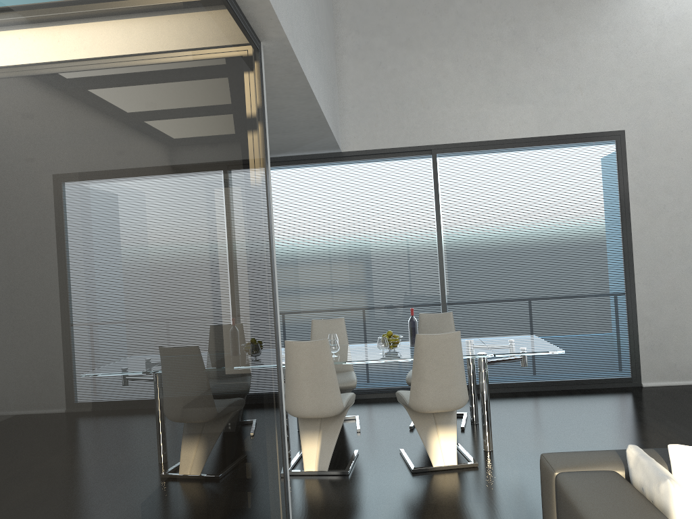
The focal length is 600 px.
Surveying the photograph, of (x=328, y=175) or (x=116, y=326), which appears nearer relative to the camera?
(x=116, y=326)

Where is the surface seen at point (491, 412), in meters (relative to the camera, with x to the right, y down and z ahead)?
(1.36, 1.43, 5.61)

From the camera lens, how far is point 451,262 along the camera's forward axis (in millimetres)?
6452

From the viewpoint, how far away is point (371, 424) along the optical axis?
5.45 meters

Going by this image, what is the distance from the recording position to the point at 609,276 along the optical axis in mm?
6317

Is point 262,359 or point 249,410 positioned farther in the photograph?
point 262,359

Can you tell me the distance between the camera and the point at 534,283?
638 cm

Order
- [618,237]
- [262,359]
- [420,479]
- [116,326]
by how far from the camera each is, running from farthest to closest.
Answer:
[618,237] → [420,479] → [262,359] → [116,326]

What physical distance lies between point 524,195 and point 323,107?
2638 millimetres

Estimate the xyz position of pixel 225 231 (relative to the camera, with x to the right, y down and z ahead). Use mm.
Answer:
(-471, -109, 2340)

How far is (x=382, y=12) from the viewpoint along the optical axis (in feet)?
21.4

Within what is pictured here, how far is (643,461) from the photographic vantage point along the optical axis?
2.04 metres

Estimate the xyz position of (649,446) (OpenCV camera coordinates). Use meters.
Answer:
(2.23, 1.37, 4.39)

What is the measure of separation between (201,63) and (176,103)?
0.36 meters

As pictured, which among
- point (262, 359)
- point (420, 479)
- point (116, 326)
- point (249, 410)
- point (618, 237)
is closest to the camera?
point (116, 326)

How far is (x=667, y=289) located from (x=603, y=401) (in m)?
1.46

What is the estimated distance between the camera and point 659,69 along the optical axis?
6285 mm

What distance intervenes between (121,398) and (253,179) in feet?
5.44

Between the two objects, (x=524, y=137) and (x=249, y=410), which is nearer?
(x=249, y=410)

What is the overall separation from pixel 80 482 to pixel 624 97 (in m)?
6.54

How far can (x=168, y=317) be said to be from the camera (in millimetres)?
1703

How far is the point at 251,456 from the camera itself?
2.52 m

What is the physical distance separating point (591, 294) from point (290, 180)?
345 cm
